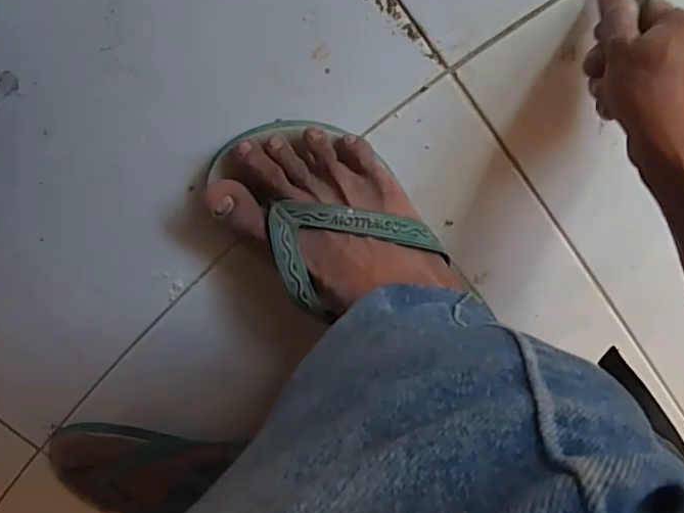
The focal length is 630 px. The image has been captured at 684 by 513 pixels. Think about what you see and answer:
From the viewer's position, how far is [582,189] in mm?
486

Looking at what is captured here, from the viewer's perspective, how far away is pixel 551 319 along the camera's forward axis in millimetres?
534

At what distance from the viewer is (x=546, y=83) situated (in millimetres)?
438

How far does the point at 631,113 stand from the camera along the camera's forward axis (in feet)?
1.109

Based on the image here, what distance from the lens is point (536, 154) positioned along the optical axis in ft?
1.524

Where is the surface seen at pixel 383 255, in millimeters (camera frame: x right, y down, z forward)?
(28, -1, 427)

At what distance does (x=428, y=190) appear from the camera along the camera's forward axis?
18.59 inches

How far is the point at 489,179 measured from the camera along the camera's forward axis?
0.470 metres

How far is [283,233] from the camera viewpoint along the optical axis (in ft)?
1.372

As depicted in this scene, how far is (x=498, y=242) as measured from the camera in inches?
19.67
